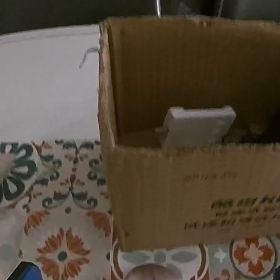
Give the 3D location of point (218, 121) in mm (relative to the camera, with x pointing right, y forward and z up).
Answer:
(81, 303, 21)

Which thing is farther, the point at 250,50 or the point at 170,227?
the point at 250,50

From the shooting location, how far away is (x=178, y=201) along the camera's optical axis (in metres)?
0.187

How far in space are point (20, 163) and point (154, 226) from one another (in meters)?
0.197

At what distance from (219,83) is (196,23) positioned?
7.6 cm

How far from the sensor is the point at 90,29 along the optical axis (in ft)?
1.769

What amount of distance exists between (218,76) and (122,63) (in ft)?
0.314

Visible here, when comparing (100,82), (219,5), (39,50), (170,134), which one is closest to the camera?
(100,82)

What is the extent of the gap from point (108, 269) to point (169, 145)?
0.459ft

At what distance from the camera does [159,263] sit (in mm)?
255

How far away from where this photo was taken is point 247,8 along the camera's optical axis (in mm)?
667

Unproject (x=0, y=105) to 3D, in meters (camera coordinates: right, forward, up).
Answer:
(-0.204, 0.403, 0.055)

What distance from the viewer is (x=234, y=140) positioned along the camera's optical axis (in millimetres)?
333

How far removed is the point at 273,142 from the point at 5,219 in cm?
30.0

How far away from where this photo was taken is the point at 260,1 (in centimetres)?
65.4

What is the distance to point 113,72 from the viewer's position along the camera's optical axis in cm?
27.5

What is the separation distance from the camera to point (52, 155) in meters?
0.339

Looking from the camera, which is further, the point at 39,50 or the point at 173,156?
the point at 39,50

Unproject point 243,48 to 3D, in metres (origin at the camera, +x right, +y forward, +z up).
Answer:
(0.096, 0.264, 0.090)

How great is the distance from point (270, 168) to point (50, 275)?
0.697 feet

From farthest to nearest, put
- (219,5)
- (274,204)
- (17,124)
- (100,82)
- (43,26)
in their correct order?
(219,5), (43,26), (17,124), (274,204), (100,82)

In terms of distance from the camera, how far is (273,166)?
163 millimetres
